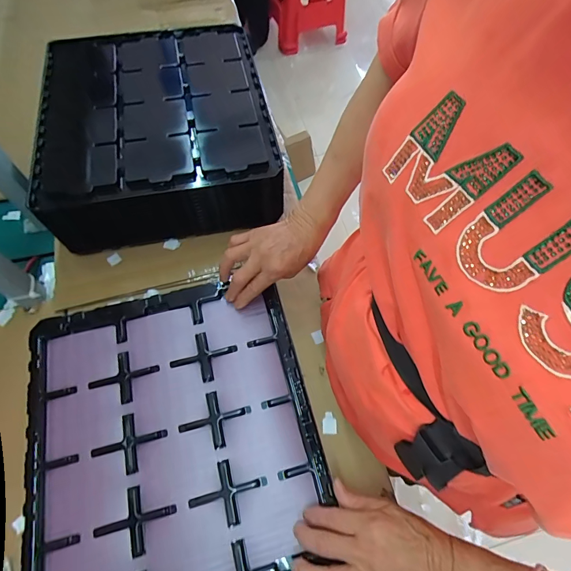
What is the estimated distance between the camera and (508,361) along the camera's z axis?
161mm

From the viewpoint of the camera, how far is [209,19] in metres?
0.940

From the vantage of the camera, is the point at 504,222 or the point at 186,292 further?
the point at 186,292

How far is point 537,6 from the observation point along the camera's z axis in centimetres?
14.3

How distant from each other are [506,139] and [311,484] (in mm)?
400

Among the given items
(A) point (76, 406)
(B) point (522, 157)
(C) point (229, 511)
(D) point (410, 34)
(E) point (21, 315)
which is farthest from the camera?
(E) point (21, 315)

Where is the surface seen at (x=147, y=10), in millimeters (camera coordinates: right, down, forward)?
(-373, -746, 977)

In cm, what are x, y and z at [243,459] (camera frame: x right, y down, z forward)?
(-5.1, 20.9, 43.1)

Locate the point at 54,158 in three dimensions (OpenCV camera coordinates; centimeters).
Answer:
(-34.2, -18.7, 53.2)

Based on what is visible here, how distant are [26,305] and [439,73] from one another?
605 mm

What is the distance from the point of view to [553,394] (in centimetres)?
14.7

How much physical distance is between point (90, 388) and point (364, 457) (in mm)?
363

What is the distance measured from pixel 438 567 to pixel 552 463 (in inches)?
10.10

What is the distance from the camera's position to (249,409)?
0.453 m

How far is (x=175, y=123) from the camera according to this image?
0.541 meters

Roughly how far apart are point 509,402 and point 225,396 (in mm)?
358

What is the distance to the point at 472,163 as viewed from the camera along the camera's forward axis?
6.52 inches

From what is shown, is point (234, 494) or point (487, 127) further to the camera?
point (234, 494)

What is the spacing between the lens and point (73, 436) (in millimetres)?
441

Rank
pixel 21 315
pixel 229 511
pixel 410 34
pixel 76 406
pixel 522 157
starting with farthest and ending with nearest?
pixel 21 315
pixel 76 406
pixel 229 511
pixel 410 34
pixel 522 157

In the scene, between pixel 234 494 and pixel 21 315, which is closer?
pixel 234 494

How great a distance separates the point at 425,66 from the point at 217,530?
1.523ft

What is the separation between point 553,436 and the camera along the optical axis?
14.8cm
